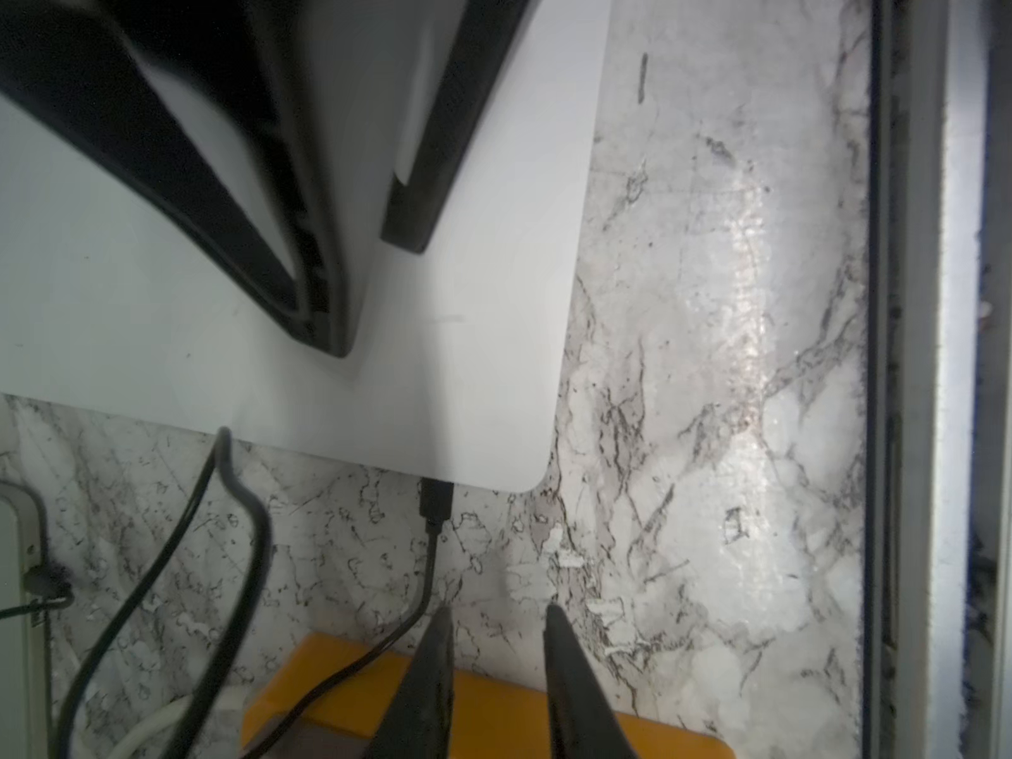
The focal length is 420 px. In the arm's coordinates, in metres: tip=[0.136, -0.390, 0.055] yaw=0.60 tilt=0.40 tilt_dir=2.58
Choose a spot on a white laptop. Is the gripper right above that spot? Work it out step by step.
White laptop: at (131, 295)
Going straight down, the gripper lands at: (510, 538)
Offset right in the picture ≈ -0.118 m
Offset up in the picture ≈ 0.074 m
Picture right, in the arm's axes = (cos(yaw), sin(yaw)) = (cos(0.60), sin(0.60)) = (0.825, 0.565)
Picture up, in the arm's axes = (-sin(yaw), cos(yaw)) = (-0.565, 0.825)
Move = offset right * picture right + offset up * picture up = -0.118 * (0.825, 0.565) + 0.074 * (-0.565, 0.825) = (-0.139, -0.006) m
New position = tip + move = (0.136, -0.390) + (-0.139, -0.006) = (-0.003, -0.396) m
Length of the move = sqrt((-0.139)^2 + (-0.006)^2) = 0.139 m
Lined up (within 0.02 m)? 0.139 >= 0.02, so no
